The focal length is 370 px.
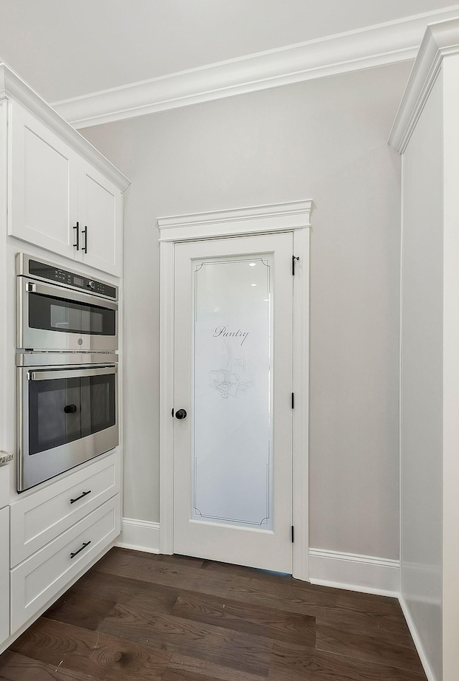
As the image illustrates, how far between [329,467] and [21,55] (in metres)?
2.94

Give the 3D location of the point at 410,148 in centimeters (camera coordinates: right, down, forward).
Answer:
(88, -94, 180)

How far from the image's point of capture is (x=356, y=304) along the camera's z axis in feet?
6.65

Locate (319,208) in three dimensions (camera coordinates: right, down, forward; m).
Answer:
(0.51, -0.74, 2.09)

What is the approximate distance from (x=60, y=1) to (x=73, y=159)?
28.0 inches

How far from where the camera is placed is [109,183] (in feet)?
7.57

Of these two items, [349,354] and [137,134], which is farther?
[137,134]

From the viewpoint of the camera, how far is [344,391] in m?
2.04

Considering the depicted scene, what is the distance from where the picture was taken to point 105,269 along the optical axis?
7.35 ft

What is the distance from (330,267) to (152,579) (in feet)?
6.61

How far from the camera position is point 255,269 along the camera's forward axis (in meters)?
2.20

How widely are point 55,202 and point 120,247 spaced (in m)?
0.62

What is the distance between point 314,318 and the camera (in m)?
2.09

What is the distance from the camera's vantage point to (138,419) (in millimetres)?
2424

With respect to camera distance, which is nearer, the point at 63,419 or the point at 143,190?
the point at 63,419

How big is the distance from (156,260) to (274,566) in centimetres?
198

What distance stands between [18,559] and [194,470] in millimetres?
1002

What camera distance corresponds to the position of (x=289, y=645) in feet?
5.24

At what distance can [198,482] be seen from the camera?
2.29 meters

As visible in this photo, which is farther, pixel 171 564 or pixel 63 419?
pixel 171 564

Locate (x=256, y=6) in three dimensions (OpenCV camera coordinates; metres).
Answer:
(0.13, -1.65, 1.84)
